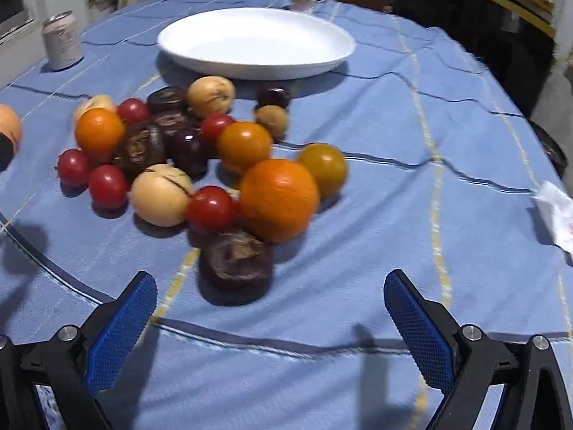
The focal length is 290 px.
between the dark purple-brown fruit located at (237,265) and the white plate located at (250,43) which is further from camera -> white plate
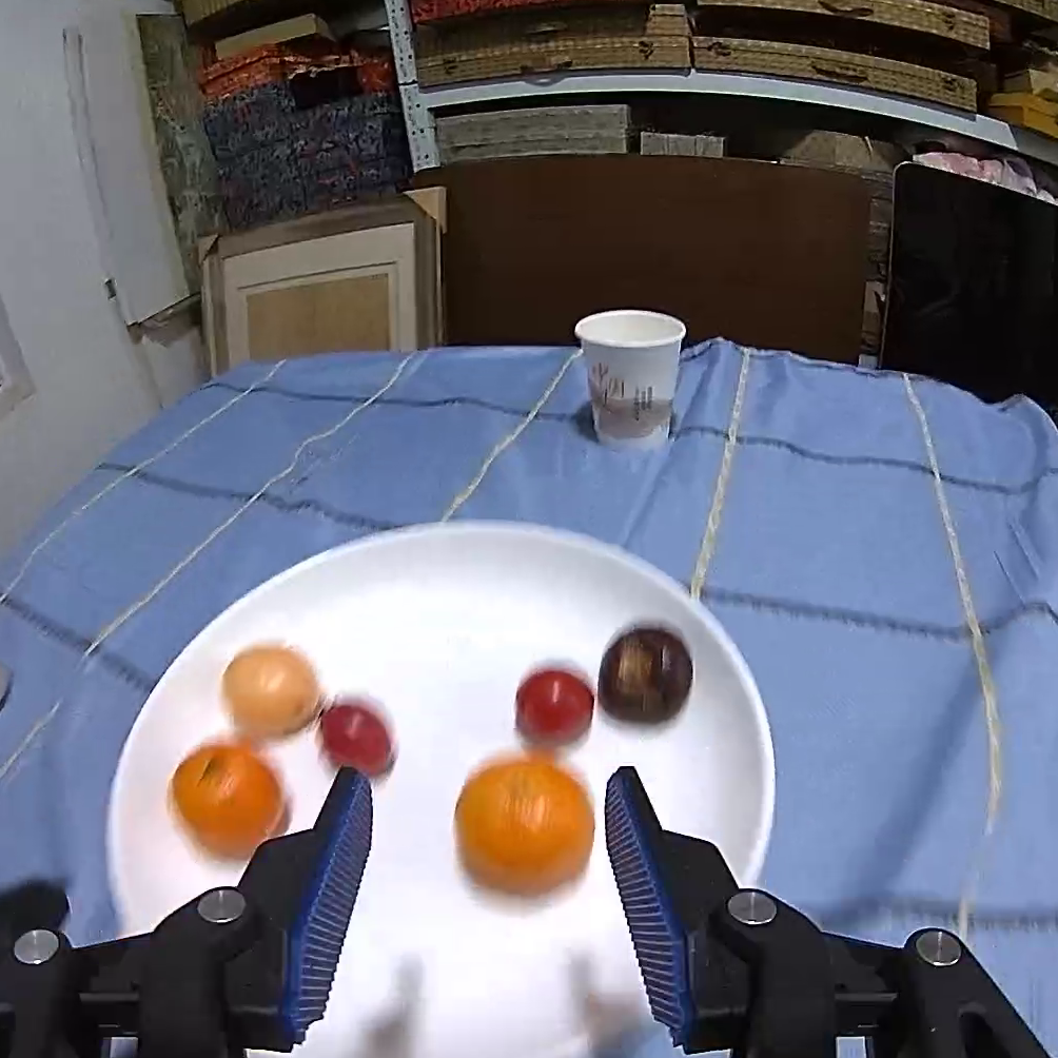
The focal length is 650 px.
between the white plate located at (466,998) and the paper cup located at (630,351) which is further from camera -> paper cup
